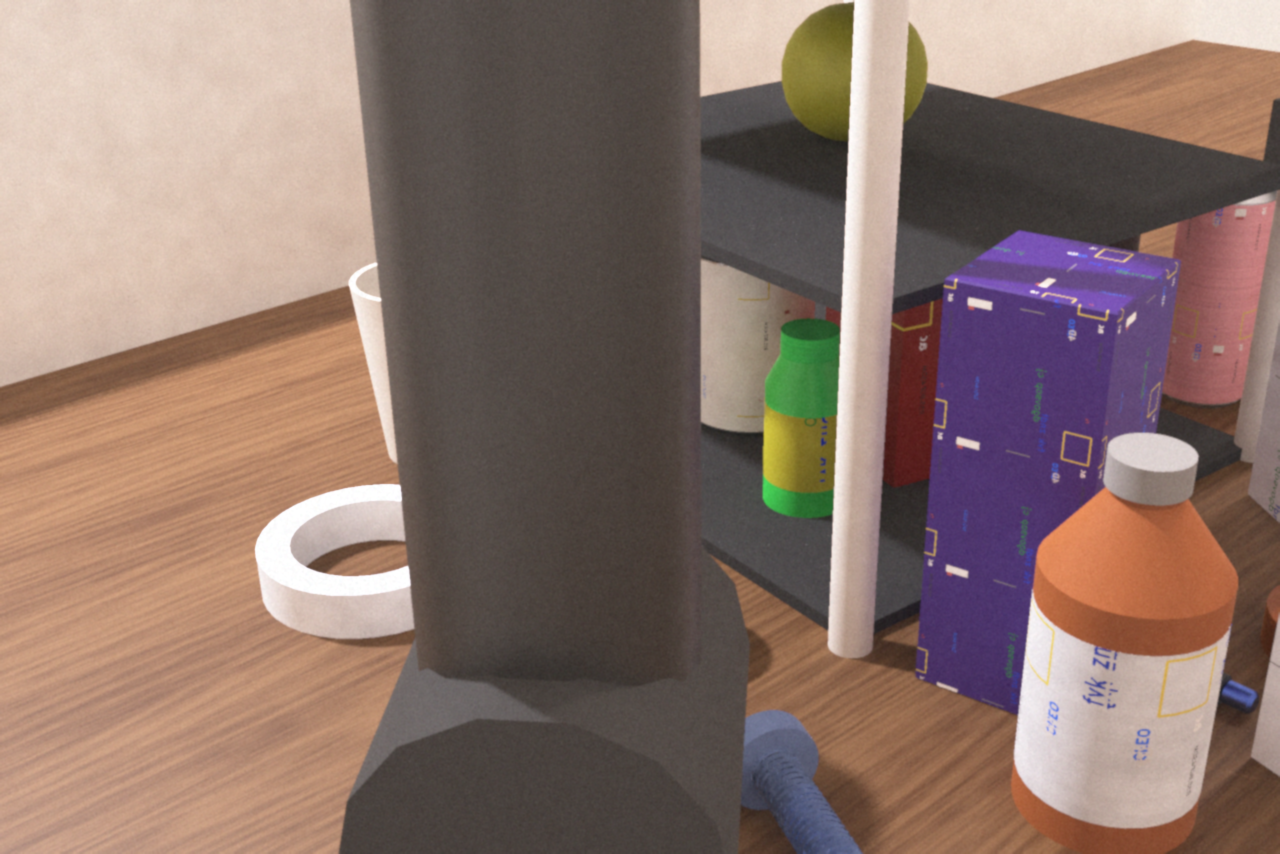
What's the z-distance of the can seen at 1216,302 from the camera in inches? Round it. 34
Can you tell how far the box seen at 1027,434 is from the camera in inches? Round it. 23
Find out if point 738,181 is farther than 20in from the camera yep
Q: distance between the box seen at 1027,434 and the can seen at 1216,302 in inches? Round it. 14
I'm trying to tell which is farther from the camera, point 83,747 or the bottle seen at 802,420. bottle seen at 802,420
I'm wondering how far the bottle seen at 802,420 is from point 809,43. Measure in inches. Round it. 8
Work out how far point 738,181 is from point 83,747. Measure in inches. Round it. 16
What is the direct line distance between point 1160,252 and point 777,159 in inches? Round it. 19
